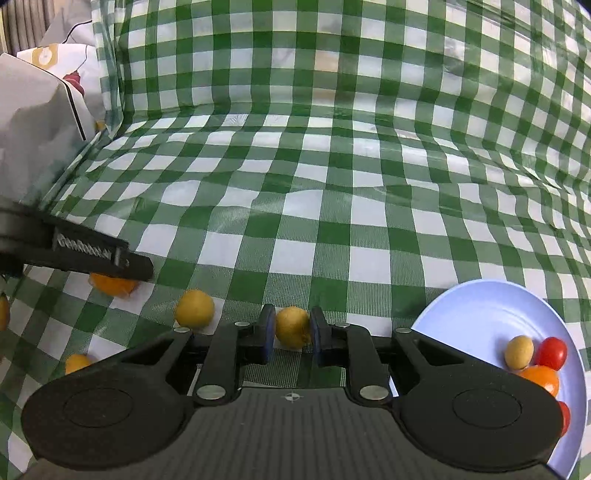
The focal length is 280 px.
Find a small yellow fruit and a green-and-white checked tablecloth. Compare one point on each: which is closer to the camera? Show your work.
Small yellow fruit: at (292, 327), depth ≈ 13.2 cm
Green-and-white checked tablecloth: at (325, 236), depth ≈ 22.7 cm
Compare the depths: 13.2 < 22.7
Closer to the camera: small yellow fruit
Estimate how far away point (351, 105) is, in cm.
35.5
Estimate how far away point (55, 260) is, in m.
0.078
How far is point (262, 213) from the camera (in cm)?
24.1
